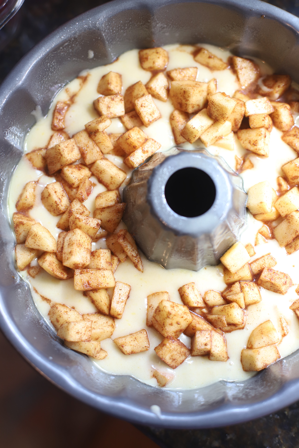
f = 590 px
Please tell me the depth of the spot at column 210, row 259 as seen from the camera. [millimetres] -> 361 millimetres
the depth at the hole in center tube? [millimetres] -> 361 millimetres
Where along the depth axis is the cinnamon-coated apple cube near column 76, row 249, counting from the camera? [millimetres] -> 341 millimetres
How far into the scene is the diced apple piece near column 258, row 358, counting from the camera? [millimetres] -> 338 millimetres
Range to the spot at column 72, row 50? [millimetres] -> 364 millimetres
